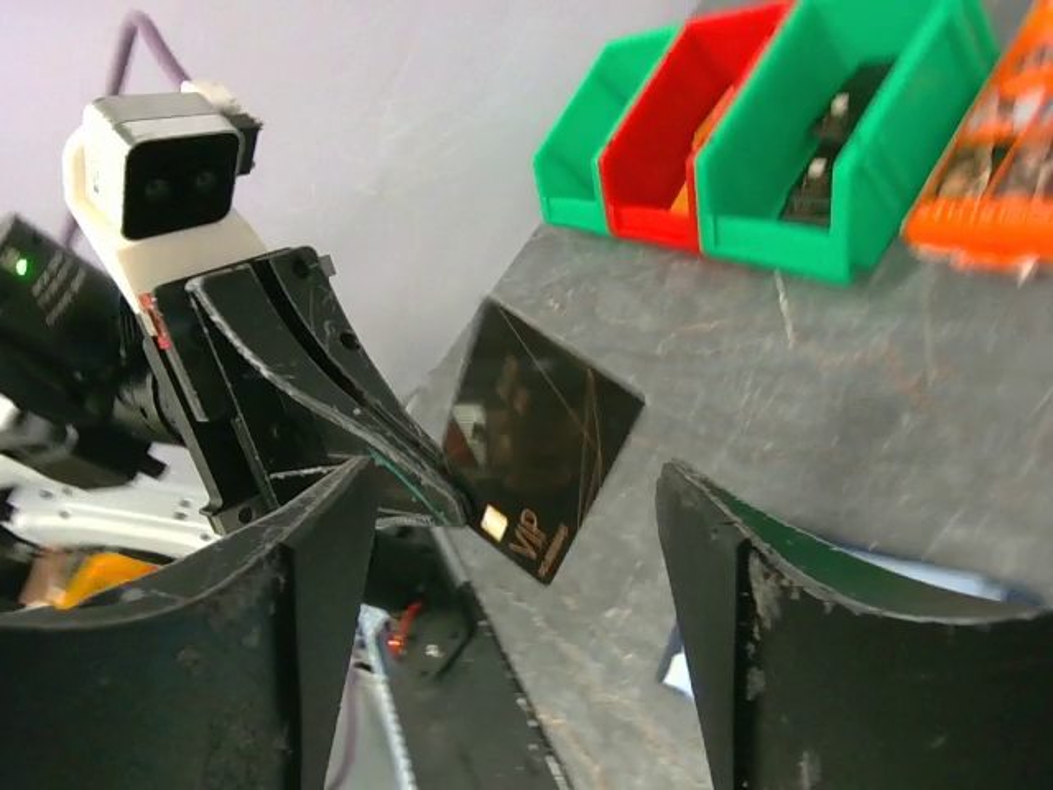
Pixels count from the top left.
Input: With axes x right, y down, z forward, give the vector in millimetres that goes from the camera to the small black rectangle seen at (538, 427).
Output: (4, 9, 191)
